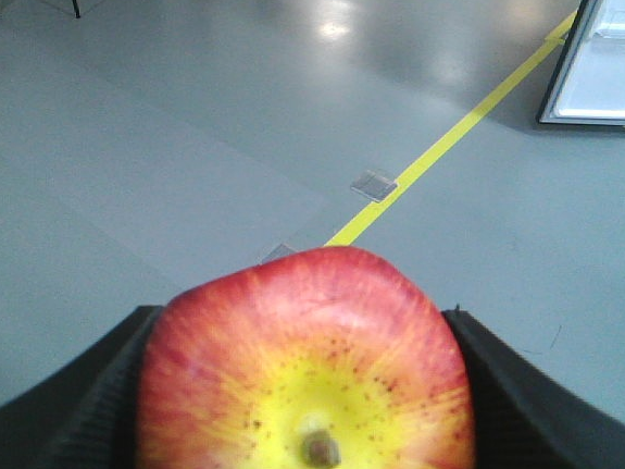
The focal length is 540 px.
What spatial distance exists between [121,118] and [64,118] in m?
0.201

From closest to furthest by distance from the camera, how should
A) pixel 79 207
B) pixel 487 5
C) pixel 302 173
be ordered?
1. pixel 79 207
2. pixel 302 173
3. pixel 487 5

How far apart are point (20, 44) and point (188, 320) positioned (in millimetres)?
2727

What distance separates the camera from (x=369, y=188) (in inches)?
68.46

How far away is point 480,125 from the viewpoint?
2031mm

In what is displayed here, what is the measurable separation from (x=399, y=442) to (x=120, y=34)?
105.08 inches

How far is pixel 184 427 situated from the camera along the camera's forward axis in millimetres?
91

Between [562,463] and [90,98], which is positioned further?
[90,98]

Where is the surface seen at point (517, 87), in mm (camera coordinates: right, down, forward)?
(857, -615, 2241)

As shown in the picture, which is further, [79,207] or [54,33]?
[54,33]

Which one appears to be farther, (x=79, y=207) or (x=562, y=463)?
(x=79, y=207)

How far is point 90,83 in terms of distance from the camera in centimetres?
212.1

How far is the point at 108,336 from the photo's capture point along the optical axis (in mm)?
103

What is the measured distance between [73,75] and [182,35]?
548 mm

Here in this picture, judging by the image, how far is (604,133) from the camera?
6.633 feet

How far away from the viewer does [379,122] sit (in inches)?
79.59

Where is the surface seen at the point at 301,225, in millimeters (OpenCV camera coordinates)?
(-33, -26, 1605)

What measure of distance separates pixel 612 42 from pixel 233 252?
139.1 centimetres

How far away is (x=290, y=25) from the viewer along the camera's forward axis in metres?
2.584

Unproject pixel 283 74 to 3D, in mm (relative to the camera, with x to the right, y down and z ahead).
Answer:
(-125, -677, 2241)

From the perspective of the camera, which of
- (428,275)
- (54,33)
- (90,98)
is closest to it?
(428,275)

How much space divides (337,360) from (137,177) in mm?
1737

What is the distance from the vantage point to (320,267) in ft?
0.352
